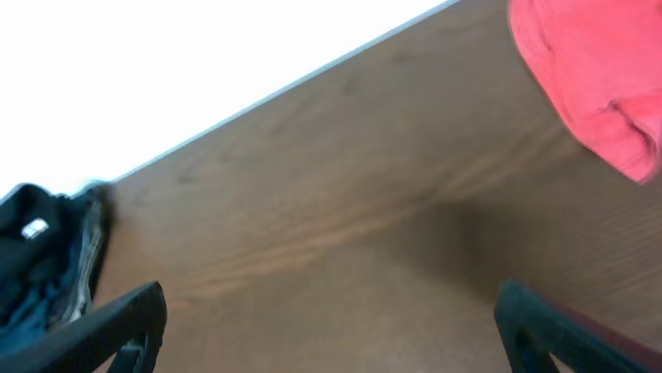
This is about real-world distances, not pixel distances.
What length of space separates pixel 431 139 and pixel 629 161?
182 mm

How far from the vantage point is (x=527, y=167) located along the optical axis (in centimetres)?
33.3

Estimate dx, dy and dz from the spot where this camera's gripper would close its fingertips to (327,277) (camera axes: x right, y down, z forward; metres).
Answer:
(0.000, 0.065, 0.270)

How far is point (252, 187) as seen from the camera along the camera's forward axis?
50.0 centimetres

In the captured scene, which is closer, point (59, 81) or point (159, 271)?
point (159, 271)

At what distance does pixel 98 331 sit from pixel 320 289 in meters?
0.305

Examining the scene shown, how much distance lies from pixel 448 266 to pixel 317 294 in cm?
13.9

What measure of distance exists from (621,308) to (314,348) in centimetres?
25.3

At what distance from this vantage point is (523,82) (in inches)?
15.32

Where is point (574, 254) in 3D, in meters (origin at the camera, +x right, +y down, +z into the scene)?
(0.204, 0.057, 0.275)

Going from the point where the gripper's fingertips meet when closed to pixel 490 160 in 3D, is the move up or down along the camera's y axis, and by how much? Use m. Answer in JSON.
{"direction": "up", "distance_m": 0.061}

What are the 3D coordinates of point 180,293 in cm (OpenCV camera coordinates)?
(-19.8, 14.5, 44.8)

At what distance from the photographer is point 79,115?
1.901 ft

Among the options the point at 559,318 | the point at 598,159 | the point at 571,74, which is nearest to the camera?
the point at 559,318

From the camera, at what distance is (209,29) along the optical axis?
0.503 meters

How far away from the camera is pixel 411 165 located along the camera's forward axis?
0.396m

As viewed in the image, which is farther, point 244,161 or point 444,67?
point 244,161

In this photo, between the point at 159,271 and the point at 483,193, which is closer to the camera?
the point at 483,193

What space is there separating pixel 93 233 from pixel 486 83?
25.60 inches

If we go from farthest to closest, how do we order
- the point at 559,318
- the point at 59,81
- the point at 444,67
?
1. the point at 59,81
2. the point at 444,67
3. the point at 559,318

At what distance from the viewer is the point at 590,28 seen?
37.3cm

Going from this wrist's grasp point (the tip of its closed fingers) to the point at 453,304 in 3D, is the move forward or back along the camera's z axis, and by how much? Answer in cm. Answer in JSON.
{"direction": "forward", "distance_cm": 20.0}

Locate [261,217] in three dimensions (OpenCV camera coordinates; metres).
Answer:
(-0.091, 0.043, 0.459)

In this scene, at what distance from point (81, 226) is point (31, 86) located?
0.236 m

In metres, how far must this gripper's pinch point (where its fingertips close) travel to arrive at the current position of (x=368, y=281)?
0.259

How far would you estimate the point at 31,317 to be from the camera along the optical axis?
47.9 cm

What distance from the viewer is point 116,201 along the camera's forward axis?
65.4 centimetres
